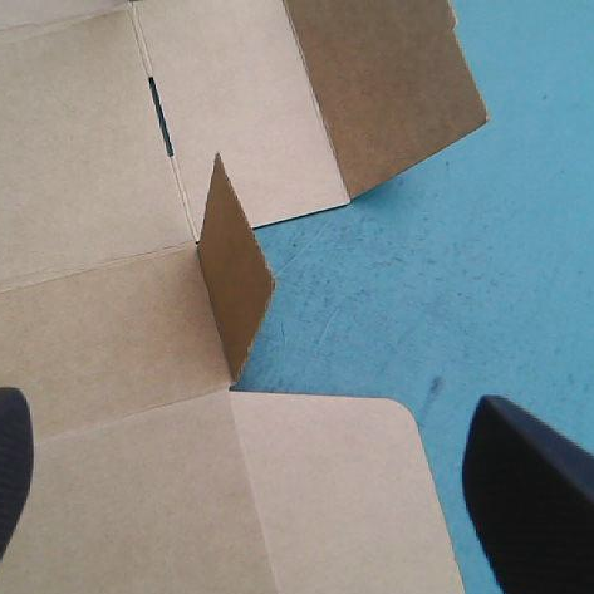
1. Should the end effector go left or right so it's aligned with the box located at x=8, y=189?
left
